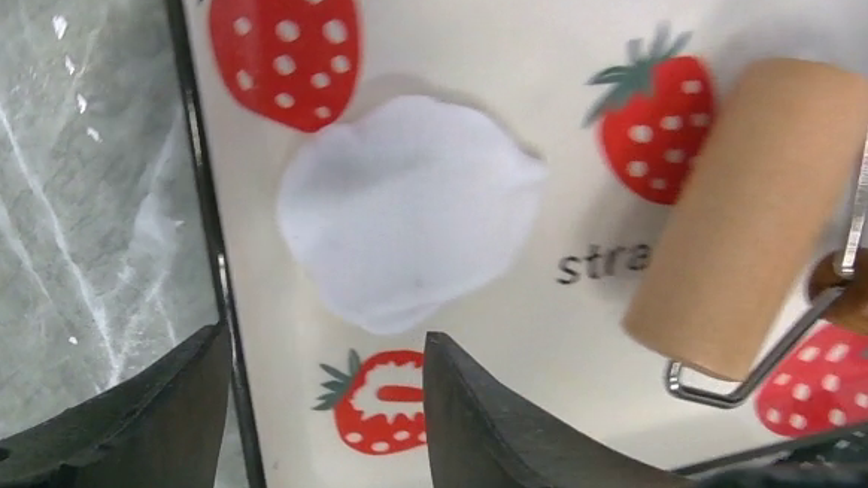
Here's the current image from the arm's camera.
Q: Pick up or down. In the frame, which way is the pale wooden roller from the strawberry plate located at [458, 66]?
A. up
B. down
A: B
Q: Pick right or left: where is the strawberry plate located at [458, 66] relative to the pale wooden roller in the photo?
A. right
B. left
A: B
